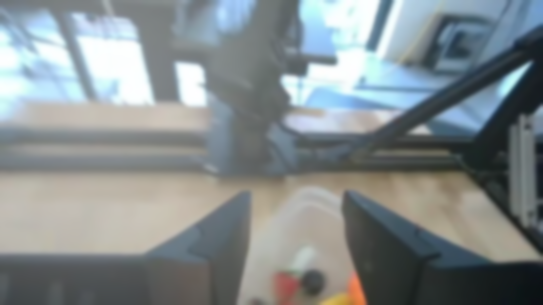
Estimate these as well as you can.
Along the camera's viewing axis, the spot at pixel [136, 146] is 0.410 m out.
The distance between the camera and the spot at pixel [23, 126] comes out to 0.398 m.
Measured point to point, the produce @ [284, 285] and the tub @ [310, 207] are 0.077 m apart.
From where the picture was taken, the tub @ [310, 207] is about 0.278 m away.
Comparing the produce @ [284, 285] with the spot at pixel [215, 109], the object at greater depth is the spot at pixel [215, 109].
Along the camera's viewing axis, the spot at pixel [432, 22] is 2.496 m out.
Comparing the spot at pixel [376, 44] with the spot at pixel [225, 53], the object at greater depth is the spot at pixel [376, 44].
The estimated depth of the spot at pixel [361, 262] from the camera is 0.088 m.
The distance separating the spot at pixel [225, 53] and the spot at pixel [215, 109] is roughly 0.168 m.
